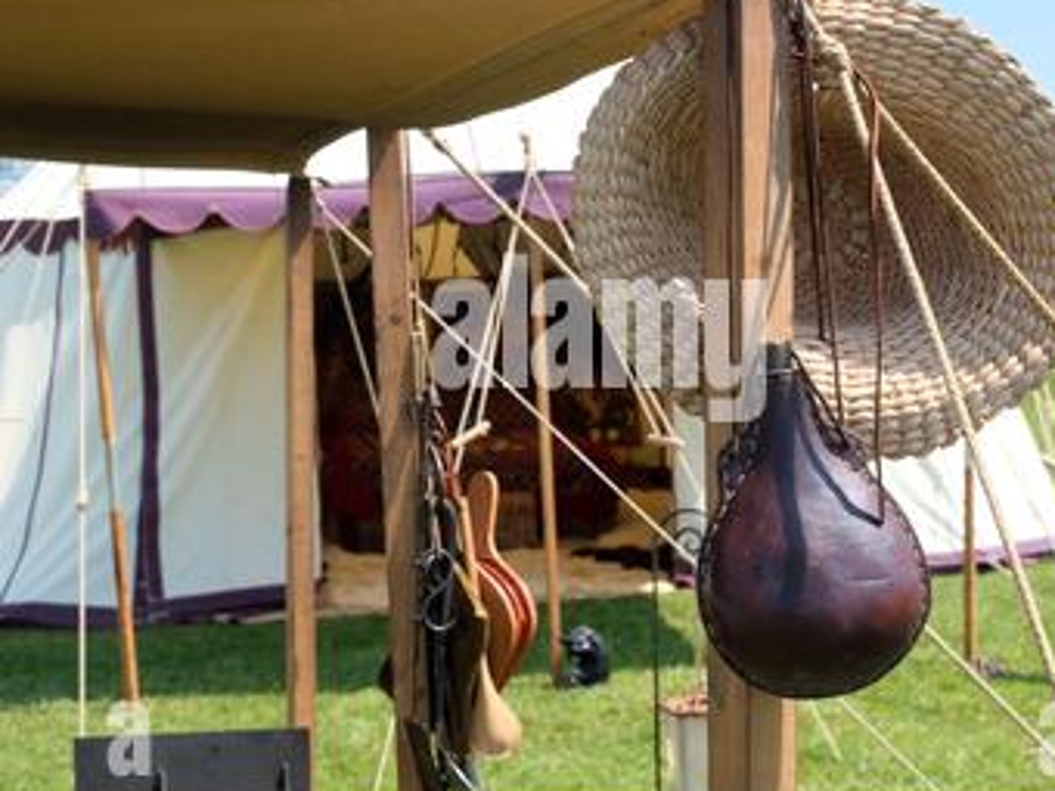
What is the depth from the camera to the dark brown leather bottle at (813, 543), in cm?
120.0
